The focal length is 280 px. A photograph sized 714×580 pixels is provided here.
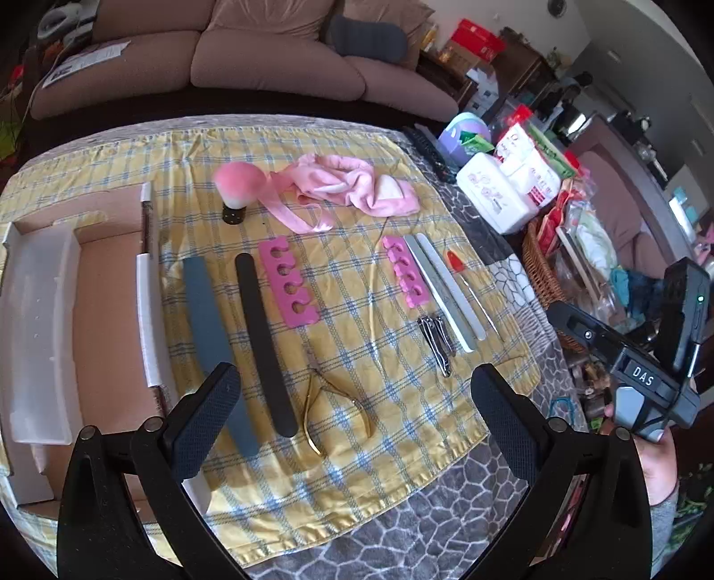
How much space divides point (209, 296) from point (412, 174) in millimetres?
407

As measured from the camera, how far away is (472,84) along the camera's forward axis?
1.059 meters

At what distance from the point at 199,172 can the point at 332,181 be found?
16.6 cm

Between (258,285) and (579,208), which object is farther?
(579,208)

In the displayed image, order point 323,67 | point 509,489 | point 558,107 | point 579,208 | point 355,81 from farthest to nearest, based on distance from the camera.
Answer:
point 558,107 > point 355,81 > point 323,67 > point 579,208 > point 509,489

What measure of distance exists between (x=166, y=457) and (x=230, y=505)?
15.0 cm

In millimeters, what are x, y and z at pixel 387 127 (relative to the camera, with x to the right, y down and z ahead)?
(144, -716, 1078)

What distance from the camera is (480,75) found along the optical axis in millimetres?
1361

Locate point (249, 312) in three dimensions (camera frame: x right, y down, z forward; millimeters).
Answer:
(-92, 21, 227)

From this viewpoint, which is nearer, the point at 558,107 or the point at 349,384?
the point at 349,384

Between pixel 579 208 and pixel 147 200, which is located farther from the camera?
pixel 579 208

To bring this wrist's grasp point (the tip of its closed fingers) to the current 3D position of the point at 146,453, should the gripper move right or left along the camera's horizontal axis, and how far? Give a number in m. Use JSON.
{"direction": "left", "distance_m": 0.056}

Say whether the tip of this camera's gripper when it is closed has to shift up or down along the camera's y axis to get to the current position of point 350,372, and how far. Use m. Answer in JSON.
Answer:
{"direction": "down", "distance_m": 0.043}

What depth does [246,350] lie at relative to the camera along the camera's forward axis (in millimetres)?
212

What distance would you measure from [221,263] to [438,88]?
1475 millimetres

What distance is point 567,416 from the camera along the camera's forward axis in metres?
0.345

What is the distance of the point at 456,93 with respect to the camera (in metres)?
1.137

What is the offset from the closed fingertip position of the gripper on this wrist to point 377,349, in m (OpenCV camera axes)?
(0.023, 0.026, 0.137)

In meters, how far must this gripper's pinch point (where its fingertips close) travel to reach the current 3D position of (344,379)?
0.118

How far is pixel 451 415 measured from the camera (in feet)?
0.854

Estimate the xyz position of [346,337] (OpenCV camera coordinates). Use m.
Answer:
(-0.008, 0.048, 0.261)

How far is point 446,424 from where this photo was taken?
25.2cm

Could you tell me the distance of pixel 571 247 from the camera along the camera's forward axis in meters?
0.381

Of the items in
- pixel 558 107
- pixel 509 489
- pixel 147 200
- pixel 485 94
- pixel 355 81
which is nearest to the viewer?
pixel 147 200

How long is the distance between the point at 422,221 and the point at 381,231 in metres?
0.091

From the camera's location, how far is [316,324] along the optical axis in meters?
0.255

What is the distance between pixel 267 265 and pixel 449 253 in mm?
269
